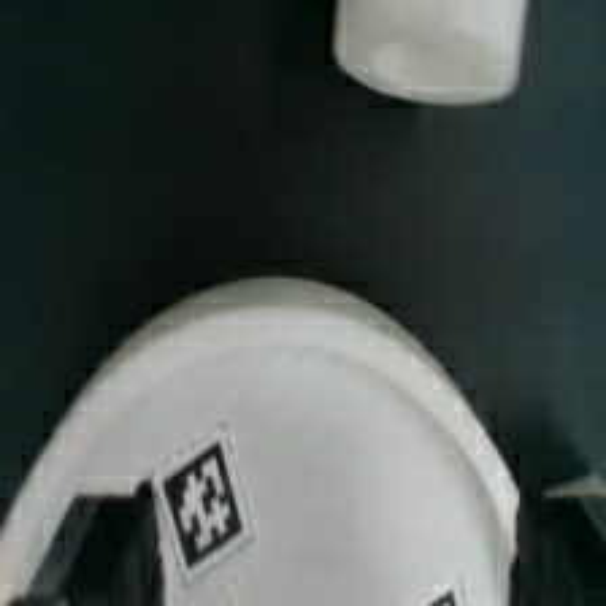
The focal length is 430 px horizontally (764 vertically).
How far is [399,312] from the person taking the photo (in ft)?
0.465

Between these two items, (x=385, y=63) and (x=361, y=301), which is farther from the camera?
(x=361, y=301)

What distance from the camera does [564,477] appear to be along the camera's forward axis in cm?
15.6

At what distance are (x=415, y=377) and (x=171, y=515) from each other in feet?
0.271

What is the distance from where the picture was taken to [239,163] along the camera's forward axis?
0.428 feet

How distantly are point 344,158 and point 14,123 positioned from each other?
9.6 centimetres

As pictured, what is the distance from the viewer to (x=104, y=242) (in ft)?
0.425

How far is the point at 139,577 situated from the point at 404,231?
0.096 meters

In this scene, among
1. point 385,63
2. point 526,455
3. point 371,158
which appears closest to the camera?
point 385,63

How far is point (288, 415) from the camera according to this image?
0.457ft

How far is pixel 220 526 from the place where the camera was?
0.470 ft

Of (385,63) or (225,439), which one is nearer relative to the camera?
(385,63)

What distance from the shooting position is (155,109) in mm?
126

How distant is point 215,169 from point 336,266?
0.042 meters

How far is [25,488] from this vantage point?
126mm

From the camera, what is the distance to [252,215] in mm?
133

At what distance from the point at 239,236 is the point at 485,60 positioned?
0.244 feet

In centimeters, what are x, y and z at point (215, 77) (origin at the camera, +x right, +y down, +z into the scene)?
(-2.7, -3.7, 12.6)

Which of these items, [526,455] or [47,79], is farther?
[526,455]

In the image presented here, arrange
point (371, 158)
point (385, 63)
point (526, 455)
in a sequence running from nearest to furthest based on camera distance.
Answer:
point (385, 63) < point (371, 158) < point (526, 455)

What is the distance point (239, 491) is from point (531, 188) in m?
0.111

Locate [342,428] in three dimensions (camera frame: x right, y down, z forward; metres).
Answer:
(0.012, 0.024, 0.142)

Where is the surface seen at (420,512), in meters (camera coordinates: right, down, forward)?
(0.039, 0.042, 0.149)
